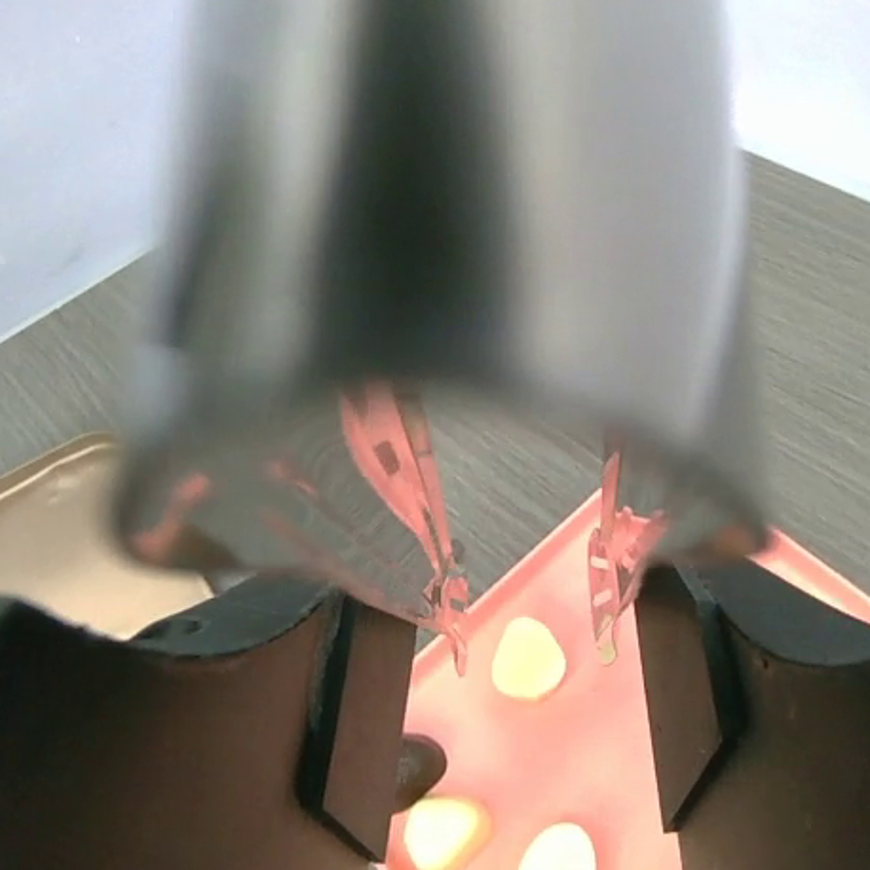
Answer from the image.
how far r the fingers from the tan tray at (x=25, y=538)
Roughly 36.4 centimeters.

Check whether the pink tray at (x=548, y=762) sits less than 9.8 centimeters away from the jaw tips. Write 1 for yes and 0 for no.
0

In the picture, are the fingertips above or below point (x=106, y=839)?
Above.

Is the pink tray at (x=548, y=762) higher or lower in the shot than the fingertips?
Lower.

